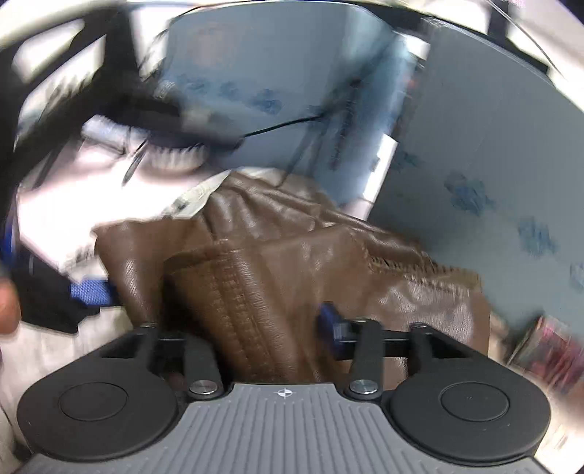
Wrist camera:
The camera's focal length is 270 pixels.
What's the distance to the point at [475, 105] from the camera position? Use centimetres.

Around 17 cm.

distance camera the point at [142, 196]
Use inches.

Looks like 14 in.

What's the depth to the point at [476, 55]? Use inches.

Around 6 in.

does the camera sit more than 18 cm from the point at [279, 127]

Yep

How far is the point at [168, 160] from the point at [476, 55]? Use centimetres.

About 41 cm, straight-line.

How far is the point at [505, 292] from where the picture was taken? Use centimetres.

It's roughly 22 cm from the lens.

